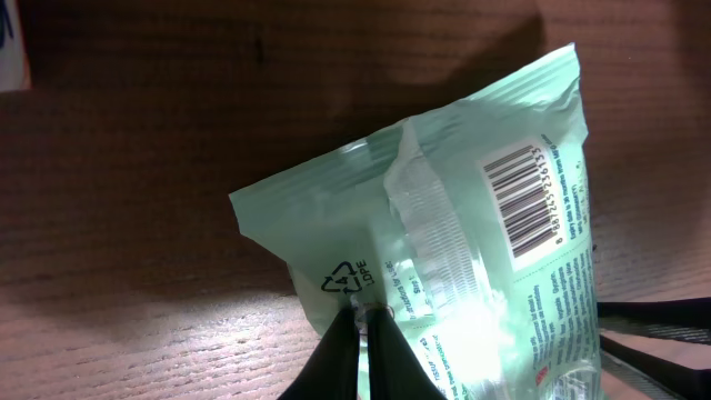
Query: What's the distance to the surface at (x=187, y=357) from the camera position? Use centimetres.
Result: The distance from the camera to the surface at (x=187, y=357) is 9.4 centimetres.
Query: Check whether the distance from the camera to the surface at (x=311, y=337) exceeds 7.6 centimetres. (Y/N)
Result: Y
Query: How far is the surface at (x=433, y=66) from where the picture was taken? Use centimetres.
Result: The estimated depth of the surface at (x=433, y=66) from the camera is 8.8 centimetres.
